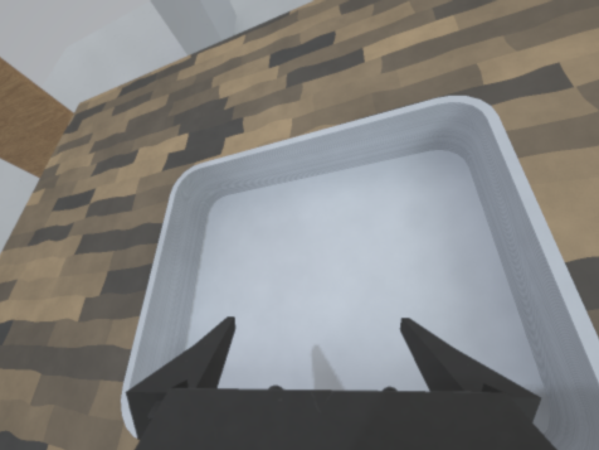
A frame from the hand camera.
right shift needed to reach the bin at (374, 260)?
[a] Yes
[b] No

a

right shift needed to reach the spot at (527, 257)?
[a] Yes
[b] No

a

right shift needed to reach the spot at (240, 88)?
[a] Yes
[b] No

b

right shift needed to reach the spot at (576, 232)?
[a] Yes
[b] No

a

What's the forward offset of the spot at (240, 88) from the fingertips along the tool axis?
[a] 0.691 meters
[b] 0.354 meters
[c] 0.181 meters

b

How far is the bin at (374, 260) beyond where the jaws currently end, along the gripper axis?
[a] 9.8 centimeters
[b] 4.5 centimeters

a

